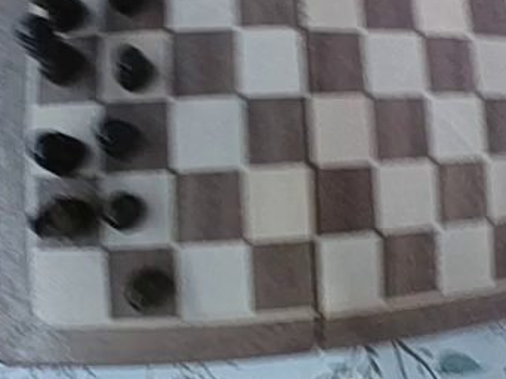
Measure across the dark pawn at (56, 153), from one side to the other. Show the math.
Actual span ≈ 1.6 cm
Opposite edges: (48, 171), (66, 135)
Span in pixels = √((66 - 48)² + (171 - 135)²) = 40 px
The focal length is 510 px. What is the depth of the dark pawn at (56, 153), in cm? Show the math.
Distance = focal length · actual span / span in pixels = 510 · 1.6 / 40 = 20.4 cm
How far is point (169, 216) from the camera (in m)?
0.204
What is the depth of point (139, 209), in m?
0.202
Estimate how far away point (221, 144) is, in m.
0.210
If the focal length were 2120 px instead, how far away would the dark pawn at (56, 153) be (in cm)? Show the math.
Distance = focal length · actual span / span in pixels = 2120 · 1.6 / 40 = 84.8 cm
